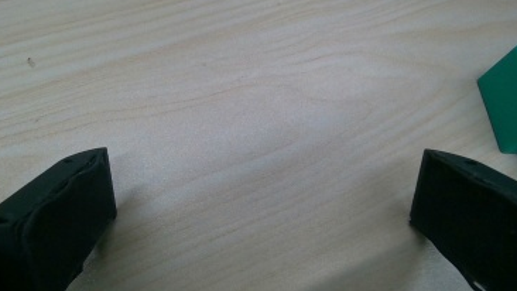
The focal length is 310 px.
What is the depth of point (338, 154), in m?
0.105
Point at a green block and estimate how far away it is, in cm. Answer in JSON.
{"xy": [507, 84], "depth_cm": 10.4}
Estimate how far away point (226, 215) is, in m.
0.096
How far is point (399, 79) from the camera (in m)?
0.119
